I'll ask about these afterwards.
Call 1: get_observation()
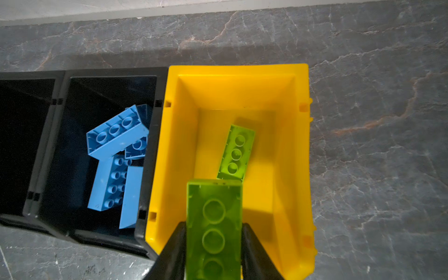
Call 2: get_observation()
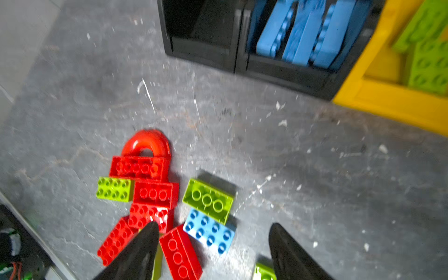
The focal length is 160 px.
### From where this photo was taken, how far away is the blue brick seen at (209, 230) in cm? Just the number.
20.0

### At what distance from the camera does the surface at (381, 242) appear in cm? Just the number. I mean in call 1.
16.0

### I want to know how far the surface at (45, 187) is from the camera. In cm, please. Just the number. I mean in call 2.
31.7

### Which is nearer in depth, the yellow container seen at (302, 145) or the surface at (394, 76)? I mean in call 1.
yellow container seen at (302, 145)

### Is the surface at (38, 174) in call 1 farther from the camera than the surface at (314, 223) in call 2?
no

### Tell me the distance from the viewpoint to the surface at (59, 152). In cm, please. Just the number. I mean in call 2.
32.2

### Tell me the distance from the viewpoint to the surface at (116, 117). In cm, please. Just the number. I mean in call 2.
29.7

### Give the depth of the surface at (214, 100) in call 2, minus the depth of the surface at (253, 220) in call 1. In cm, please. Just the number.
6.6

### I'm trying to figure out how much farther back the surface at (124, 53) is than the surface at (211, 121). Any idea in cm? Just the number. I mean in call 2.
7.3

